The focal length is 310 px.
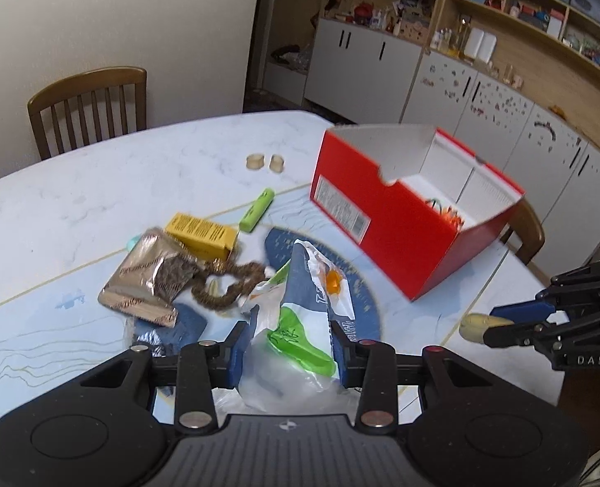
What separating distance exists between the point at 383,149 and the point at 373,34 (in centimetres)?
207.4

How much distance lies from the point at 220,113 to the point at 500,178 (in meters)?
1.278

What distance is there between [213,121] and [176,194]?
268mm

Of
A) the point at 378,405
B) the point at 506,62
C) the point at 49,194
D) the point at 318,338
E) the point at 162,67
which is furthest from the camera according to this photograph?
the point at 506,62

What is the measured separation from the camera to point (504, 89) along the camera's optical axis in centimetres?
142.3

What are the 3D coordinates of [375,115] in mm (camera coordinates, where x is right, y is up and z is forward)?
(595, 996, 2220)

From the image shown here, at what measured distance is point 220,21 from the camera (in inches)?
40.83

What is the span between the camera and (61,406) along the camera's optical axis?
49 millimetres

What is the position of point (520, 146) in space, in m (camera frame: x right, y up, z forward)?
(1.363, 0.608, 1.489)

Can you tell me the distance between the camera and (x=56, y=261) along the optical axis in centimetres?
27.7

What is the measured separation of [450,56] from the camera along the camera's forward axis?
160.7 cm

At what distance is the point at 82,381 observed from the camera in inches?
2.48

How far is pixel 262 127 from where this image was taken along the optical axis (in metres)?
0.610

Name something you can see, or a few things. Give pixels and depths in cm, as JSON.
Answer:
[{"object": "table", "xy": [62, 194], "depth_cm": 35.9}, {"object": "plastic bag", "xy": [294, 309], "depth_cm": 12.6}]

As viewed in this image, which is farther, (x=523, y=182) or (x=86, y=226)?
(x=523, y=182)

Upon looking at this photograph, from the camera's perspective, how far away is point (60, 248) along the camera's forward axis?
0.291 metres

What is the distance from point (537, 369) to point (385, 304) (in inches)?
9.50

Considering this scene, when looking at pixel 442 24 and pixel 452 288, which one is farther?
pixel 442 24
